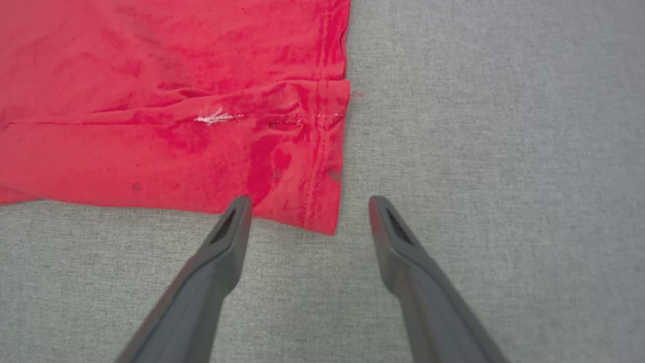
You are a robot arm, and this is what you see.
1. I'd like the distance from the camera to the spot at pixel (414, 83). Round it.
20 cm
2. Quick one: depth of the spot at pixel (417, 37)? Round it.
21 cm
3. Between the spot at pixel (15, 184) and the spot at pixel (542, 86), which is nearer the lens?
the spot at pixel (15, 184)
4. What's the depth of the spot at pixel (439, 170) in this frame? Round it.
18 cm
5. What is the depth value of the spot at pixel (350, 293)? Round it.
16 cm
6. Any idea how far the spot at pixel (414, 83) is from the spot at pixel (417, 37)? Round it.
4 cm
7. Distance, the spot at pixel (263, 244) to the spot at pixel (439, 170)? Round it.
11 cm
